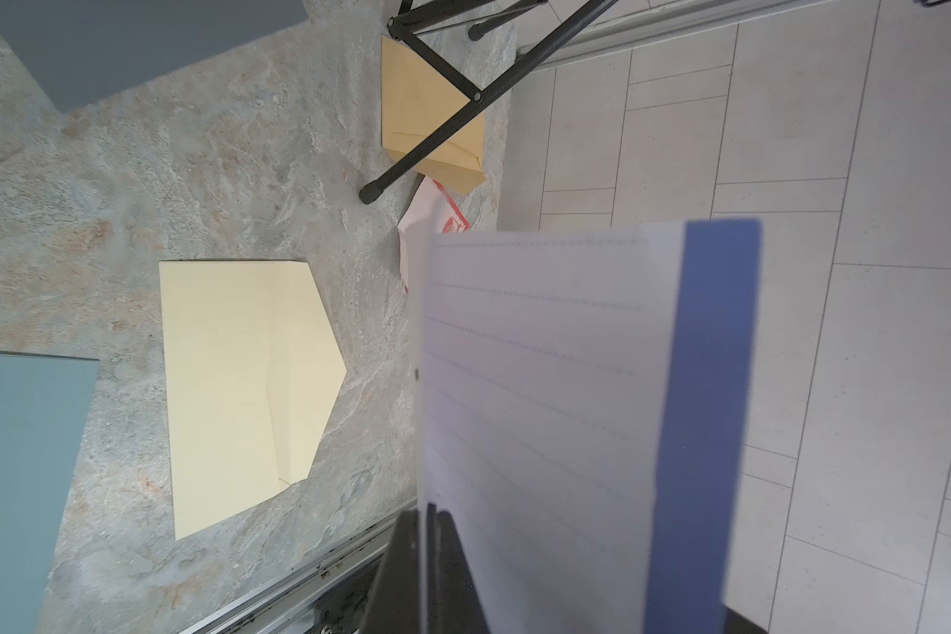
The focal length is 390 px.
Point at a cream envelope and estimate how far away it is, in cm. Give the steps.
Position in the image: (254, 361)
Edges: (248, 261), (262, 500)
Apparent size = √((262 − 248)² + (500 − 261)²) = 239 px
Actual size ≈ 22.1 cm
Depth = focal length × actual size / apparent size = 390 × 22.1 / 239 = 36.1 cm
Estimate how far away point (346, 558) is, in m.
0.484
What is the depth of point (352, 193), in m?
0.429
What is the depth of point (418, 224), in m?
0.510
